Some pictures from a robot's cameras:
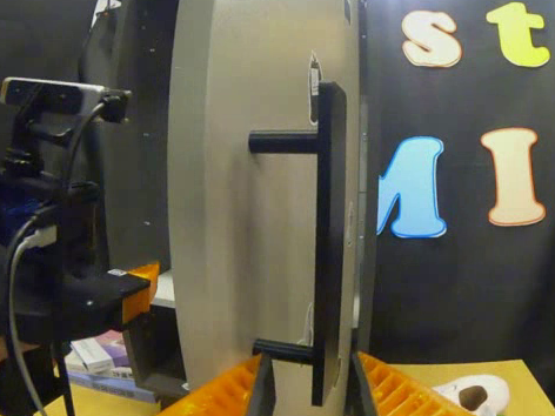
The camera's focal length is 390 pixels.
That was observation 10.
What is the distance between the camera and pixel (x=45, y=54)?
~41.2 inches
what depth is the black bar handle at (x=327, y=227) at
~5.4 inches
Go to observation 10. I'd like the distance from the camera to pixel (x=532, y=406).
~21.6 inches
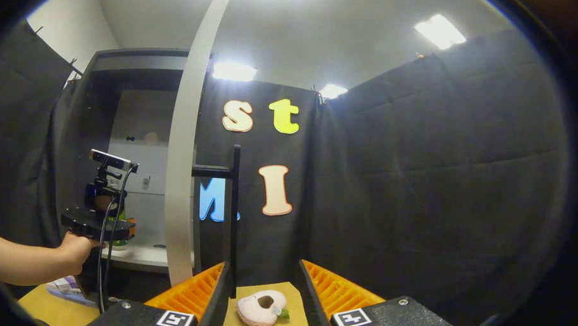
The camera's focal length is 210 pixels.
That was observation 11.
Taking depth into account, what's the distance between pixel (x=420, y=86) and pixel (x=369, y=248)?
~35.9 inches
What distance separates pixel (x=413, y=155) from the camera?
~30.6 inches
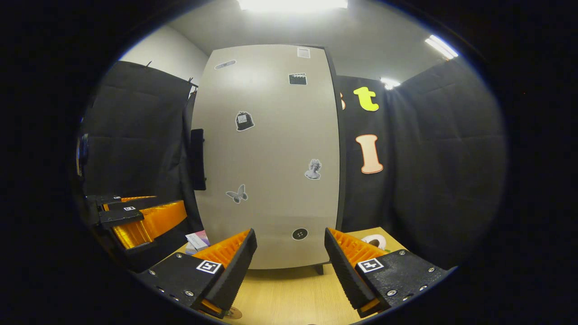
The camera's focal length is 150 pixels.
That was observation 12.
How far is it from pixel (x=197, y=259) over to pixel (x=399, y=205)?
~42.6 inches
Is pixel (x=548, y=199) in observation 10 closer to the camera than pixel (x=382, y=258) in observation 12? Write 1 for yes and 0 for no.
0
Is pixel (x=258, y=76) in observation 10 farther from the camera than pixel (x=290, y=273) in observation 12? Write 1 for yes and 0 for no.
0
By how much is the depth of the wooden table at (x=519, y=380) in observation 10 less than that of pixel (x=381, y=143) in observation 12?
8.0 inches
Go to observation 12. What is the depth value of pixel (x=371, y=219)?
~32.6 inches
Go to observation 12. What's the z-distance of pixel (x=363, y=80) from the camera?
~36.2 inches
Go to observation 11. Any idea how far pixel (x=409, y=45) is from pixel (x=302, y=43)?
~44.0 inches
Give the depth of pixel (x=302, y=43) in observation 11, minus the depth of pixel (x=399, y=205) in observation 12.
37.1 inches
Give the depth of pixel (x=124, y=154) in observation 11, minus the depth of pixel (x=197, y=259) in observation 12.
19.8 inches
